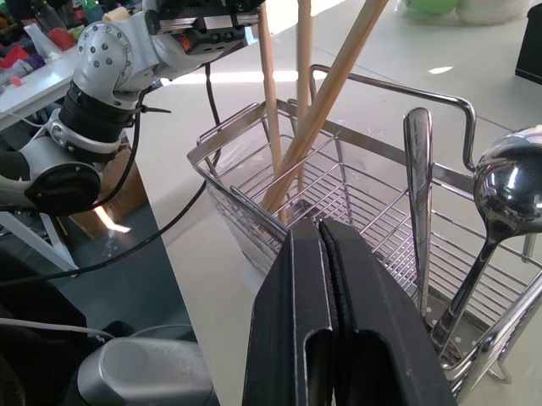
Query: How far is the point at x=173, y=191 from where the picture was taken? Reply in plain English.
Result: I'd say 44.5 centimetres.
Query: Tell me how far into the scene the point at x=361, y=249 sits, measured from the camera. Reply in plain English.
Result: It's 7.5 centimetres away.
Query: In terms of depth, which comes first from the camera: the point at x=301, y=236 or the point at x=197, y=282? Reply in plain English.
Result: The closer one is the point at x=301, y=236.
Query: in the picture how much farther away the point at x=169, y=364 is than the point at x=505, y=213
Reply in plain English.
Result: by 30.1 centimetres
Query: Is the point at x=440, y=275 at less than 50 centimetres from the camera?
Result: yes
